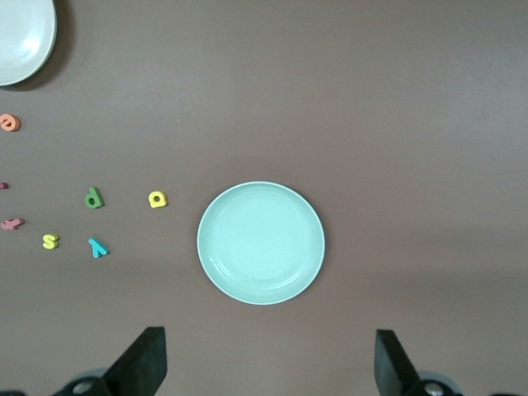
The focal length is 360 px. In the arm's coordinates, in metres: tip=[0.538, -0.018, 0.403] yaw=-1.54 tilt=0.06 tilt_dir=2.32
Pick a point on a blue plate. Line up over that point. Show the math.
Blue plate: at (261, 240)
Going straight down, the gripper lands at: (299, 206)
Offset right in the picture ~ -0.062 m
Offset up in the picture ~ -0.055 m
Picture right, in the arm's axes = (cos(yaw), sin(yaw)) = (cos(-1.54), sin(-1.54)) = (0.031, -1.000)
Picture up, in the arm's axes = (-sin(yaw), cos(yaw)) = (1.000, 0.031)
Move = offset right * picture right + offset up * picture up = -0.062 * (0.031, -1.000) + (-0.055) * (1.000, 0.031) = (-0.057, 0.060) m
Target = tip + move = (0.538, -0.018) + (-0.057, 0.060) = (0.481, 0.042) m
Distance to move = sqrt((-0.057)**2 + 0.060**2) = 0.083 m
Lined up to begin with (within 0.02 m)? 0.083 >= 0.02, so no
